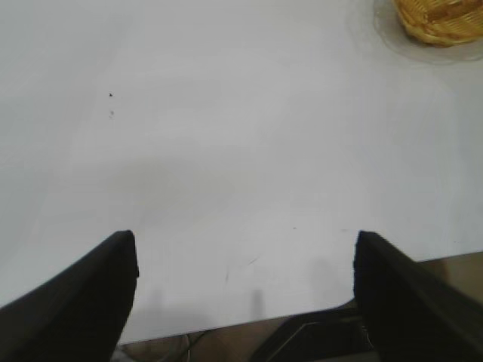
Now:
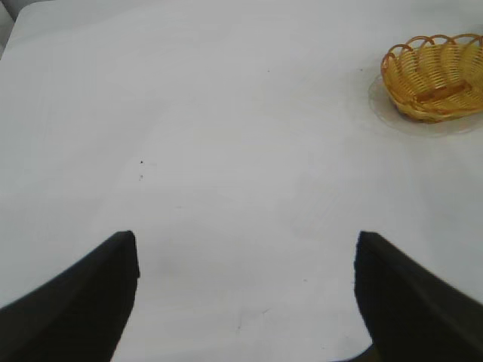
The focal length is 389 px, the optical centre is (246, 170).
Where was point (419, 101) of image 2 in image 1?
[430, 20]
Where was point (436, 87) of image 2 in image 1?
[450, 2]
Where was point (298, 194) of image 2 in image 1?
[290, 133]
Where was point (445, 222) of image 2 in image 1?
[445, 163]
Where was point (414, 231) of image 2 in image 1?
[412, 173]
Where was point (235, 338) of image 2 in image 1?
[223, 288]
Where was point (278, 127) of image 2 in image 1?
[269, 51]
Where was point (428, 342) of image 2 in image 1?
on the gripper
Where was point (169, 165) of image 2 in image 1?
[145, 97]
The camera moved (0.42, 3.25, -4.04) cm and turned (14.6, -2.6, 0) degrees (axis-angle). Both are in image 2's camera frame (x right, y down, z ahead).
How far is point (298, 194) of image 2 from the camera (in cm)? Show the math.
In image 1: (290, 133)
Lens distortion: small
Without the rotation = (290, 133) rotated by (-14.6, 2.6, 0) degrees = (309, 233)
Shift in y = 233 − 194 = 39 px
Pixels from centre = 233 − 170 = 63 px
Depth = (focal length × move down − pixels from centre × move ahead) / shift = (389 × 3.25 − 63 × (-4.04)) / 39 = (1264.25 − (-254.52)) / 39 = 1518.77 / 39 = 38.9 cm
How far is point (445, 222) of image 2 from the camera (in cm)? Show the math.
In image 1: (445, 163)
Lens distortion: small
Without the rotation = (445, 163) rotated by (-14.6, 2.6, 0) degrees = (474, 265)
Shift in y = 265 − 222 = 43 px
Pixels from centre = 265 − 170 = 95 px
Depth = (focal length × move down − pixels from centre × move ahead) / shift = (389 × 3.25 − 95 × (-4.04)) / 43 = (1264.25 − (-383.8)) / 43 = 1648.05 / 43 = 38.3 cm
